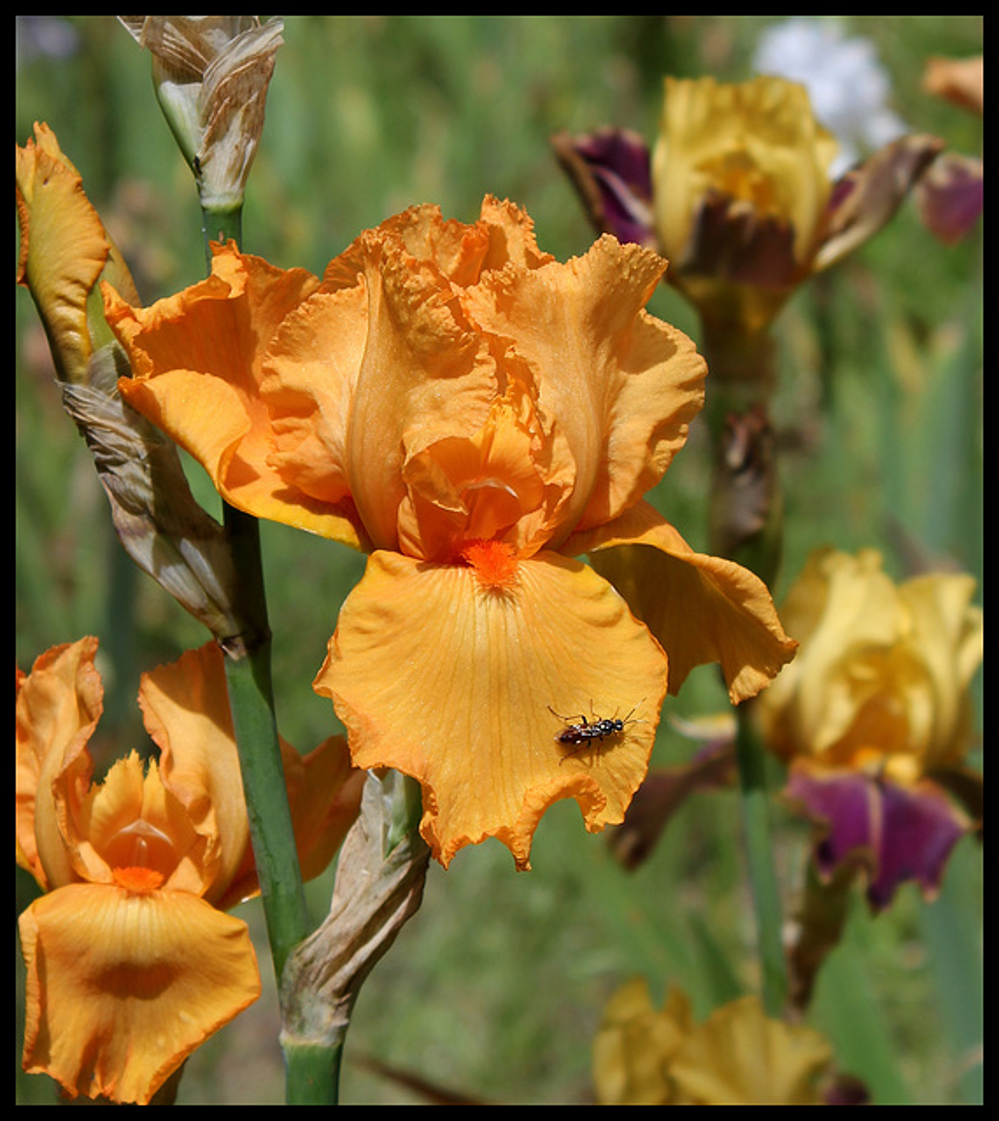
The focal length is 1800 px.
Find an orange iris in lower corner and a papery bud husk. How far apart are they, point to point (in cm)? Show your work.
Orange iris in lower corner: at (146, 873), depth ~ 34.9 cm
Papery bud husk: at (153, 498), depth ~ 33.8 cm
Offset across the image ~ 7.2 cm
Depth offset = 34.9 - 33.8 = 1.1 cm
Straight-line distance = sqrt(offset across the image**2 + depth offset**2) = sqrt(7.2**2 + 1.1**2) = 7.3 cm
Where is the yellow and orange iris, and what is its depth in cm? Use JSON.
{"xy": [468, 498], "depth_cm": 34.8}
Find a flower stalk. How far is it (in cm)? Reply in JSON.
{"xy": [260, 706], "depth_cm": 33.9}
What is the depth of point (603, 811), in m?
0.330
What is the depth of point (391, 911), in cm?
34.1
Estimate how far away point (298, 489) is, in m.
0.343
